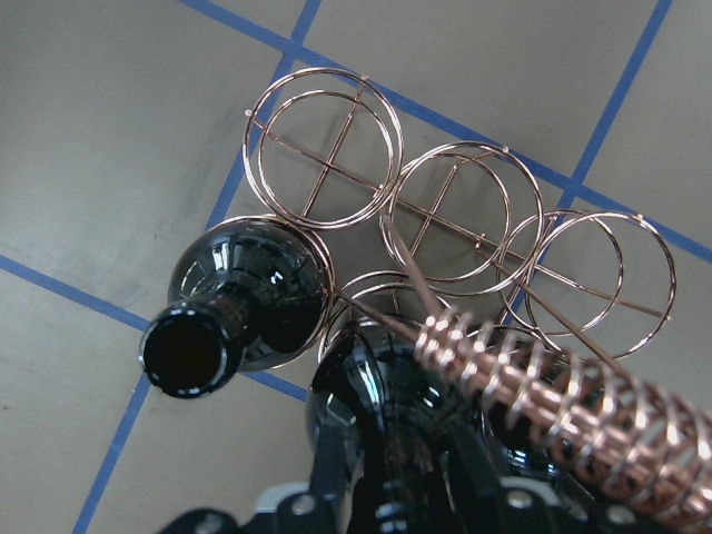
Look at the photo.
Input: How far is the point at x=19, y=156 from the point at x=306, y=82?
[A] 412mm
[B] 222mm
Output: B
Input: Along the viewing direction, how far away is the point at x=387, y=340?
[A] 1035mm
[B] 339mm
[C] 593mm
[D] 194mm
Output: D
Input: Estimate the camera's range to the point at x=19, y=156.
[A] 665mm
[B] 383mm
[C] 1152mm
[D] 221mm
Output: B
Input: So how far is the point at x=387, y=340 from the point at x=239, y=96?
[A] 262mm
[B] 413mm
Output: A
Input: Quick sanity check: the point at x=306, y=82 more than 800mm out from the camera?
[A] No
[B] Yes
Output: A
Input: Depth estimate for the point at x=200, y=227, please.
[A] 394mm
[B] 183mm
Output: A
